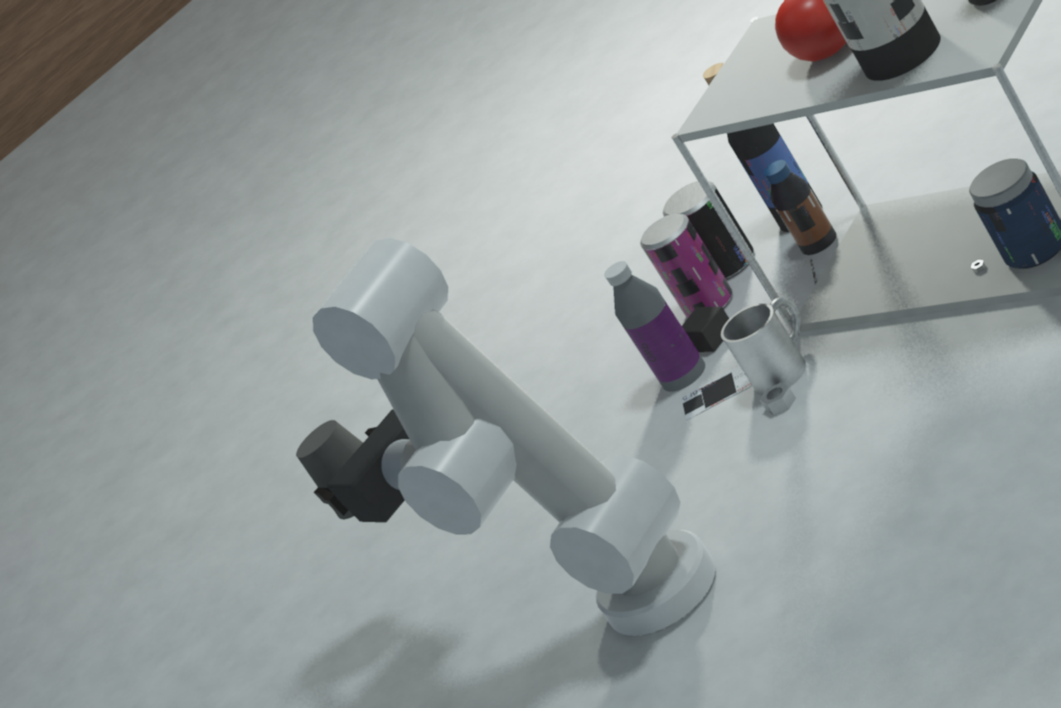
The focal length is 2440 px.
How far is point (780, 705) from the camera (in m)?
2.313
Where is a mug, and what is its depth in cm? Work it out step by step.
Position in the image: (765, 344)
Opposite edges: (754, 304), (777, 383)
Size in the image = √((777 - 754)² + (383 - 304)²) = 82 px
Physical size ≈ 9.6 cm
Depth = focal length · physical size / size in the image = 2440 · 9.6 / 82 = 285.7 cm
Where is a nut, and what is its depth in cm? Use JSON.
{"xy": [777, 399], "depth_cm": 270.9}
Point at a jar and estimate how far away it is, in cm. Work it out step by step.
Position in the image: (1017, 213)
Opposite edges: (991, 165), (1043, 262)
Size in the image = √((1043 - 991)² + (262 - 165)²) = 110 px
Physical size ≈ 11.9 cm
Depth = focal length · physical size / size in the image = 2440 · 11.9 / 110 = 264.0 cm
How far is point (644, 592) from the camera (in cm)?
251.7
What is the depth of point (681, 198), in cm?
300.8
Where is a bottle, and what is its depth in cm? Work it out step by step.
Position in the image: (799, 209)
Opposite edges: (771, 163), (823, 250)
Size in the image = √((823 - 771)² + (250 - 163)²) = 101 px
Physical size ≈ 12.5 cm
Depth = focal length · physical size / size in the image = 2440 · 12.5 / 101 = 302.0 cm
